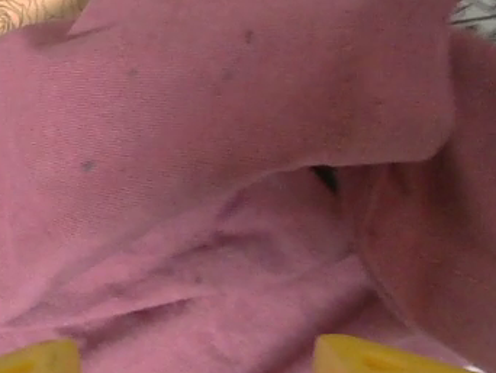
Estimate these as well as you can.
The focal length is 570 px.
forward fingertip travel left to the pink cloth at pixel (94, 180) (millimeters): 48
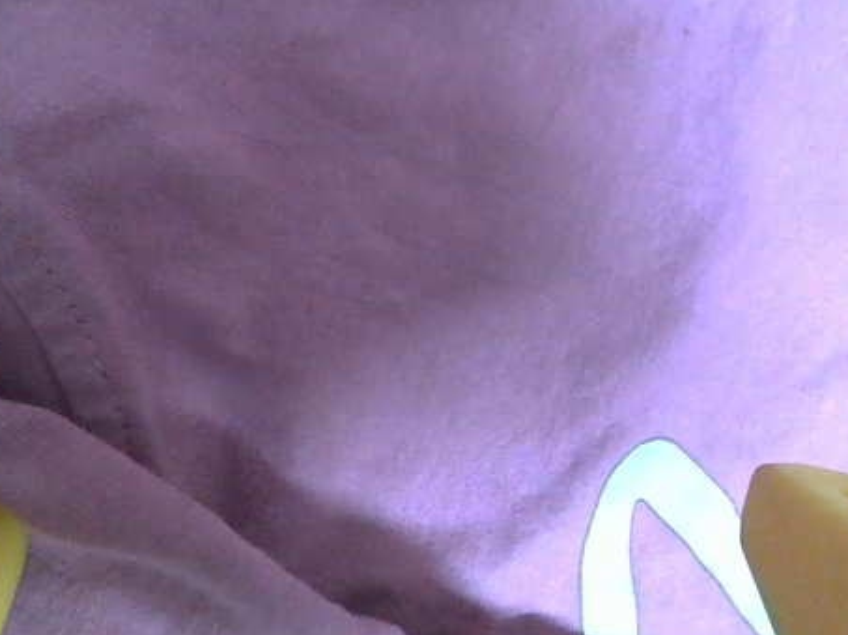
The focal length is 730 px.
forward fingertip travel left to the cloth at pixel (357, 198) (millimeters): 36
